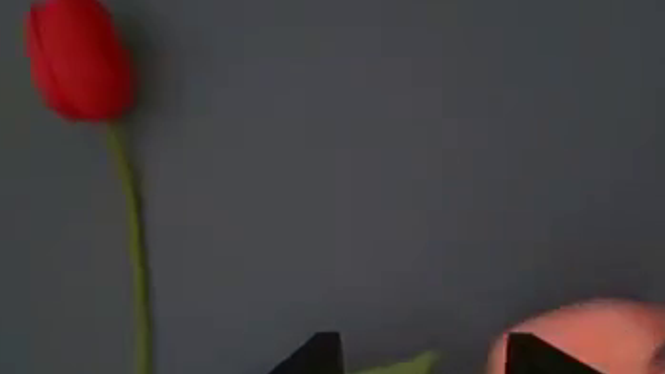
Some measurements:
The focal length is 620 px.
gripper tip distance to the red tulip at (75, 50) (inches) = 7
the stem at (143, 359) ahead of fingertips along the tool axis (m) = 0.13
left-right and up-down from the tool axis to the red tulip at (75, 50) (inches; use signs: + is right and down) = -4, -2
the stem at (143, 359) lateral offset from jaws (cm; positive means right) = -11
